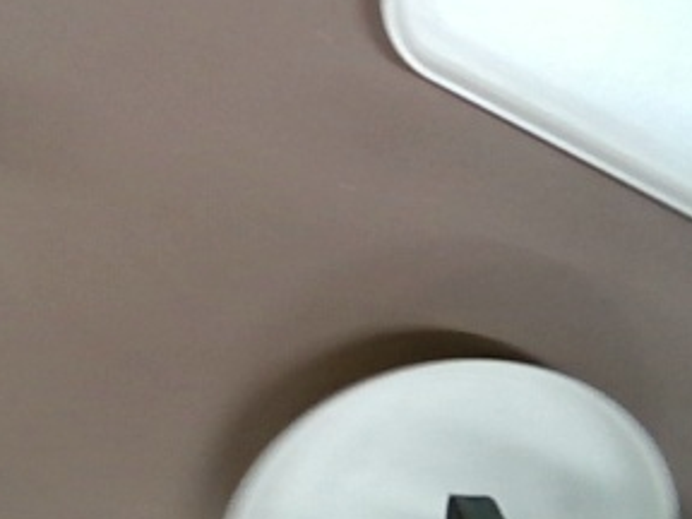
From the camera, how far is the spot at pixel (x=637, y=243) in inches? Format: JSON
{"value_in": 16.1}
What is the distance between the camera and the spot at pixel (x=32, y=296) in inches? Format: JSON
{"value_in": 14.7}
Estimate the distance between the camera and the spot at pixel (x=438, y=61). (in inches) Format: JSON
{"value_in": 14.2}
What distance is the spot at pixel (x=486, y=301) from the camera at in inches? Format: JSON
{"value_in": 16.1}
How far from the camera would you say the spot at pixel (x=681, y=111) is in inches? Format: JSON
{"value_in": 15.2}
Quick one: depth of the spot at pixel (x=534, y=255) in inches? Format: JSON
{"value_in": 15.9}
